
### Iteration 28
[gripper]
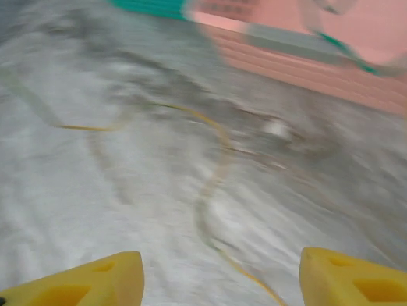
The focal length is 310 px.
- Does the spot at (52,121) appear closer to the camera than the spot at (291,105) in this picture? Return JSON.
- {"estimate": false}

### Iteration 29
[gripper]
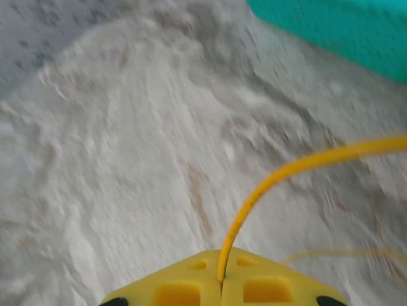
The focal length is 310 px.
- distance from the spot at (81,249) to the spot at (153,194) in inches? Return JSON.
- {"estimate_in": 3.2}
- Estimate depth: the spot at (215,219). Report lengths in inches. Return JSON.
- {"estimate_in": 10.0}
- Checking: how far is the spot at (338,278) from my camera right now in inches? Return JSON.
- {"estimate_in": 8.0}

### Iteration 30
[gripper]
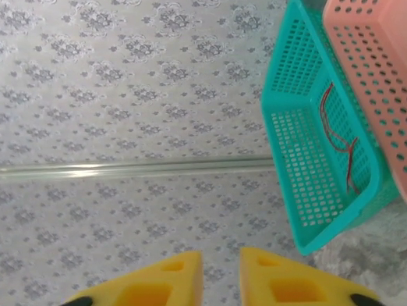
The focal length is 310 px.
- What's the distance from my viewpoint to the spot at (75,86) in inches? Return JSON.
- {"estimate_in": 24.7}

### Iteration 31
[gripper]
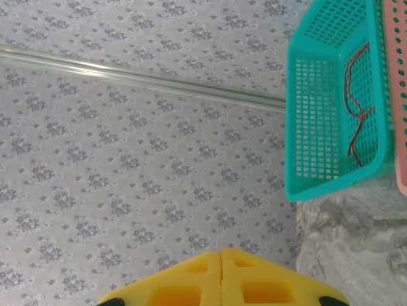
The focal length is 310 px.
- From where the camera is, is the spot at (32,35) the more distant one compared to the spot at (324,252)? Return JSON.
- {"estimate": true}
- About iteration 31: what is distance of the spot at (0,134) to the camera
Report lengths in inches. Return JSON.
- {"estimate_in": 29.8}
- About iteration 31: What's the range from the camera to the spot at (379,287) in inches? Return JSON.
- {"estimate_in": 16.6}
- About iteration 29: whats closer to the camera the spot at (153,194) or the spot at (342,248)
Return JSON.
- {"estimate": "spot at (342,248)"}
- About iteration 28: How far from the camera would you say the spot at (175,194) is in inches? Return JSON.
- {"estimate_in": 11.7}
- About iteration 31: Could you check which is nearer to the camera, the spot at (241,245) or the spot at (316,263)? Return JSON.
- {"estimate": "spot at (316,263)"}
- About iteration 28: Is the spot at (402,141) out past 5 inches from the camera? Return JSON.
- {"estimate": true}
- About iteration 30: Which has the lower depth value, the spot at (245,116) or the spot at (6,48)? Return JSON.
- {"estimate": "spot at (6,48)"}
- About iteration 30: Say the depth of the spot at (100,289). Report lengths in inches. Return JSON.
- {"estimate_in": 2.8}
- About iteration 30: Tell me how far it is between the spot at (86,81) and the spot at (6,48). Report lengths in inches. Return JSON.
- {"estimate_in": 5.6}
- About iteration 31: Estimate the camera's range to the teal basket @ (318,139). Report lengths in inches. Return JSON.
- {"estimate_in": 22.2}
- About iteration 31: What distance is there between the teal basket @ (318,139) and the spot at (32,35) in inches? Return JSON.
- {"estimate_in": 27.9}
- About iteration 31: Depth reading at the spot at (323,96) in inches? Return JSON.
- {"estimate_in": 23.3}
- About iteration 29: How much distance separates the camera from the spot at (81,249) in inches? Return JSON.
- {"estimate_in": 11.1}
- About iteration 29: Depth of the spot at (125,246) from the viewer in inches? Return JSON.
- {"estimate_in": 10.5}
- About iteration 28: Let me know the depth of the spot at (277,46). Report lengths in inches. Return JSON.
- {"estimate_in": 8.9}
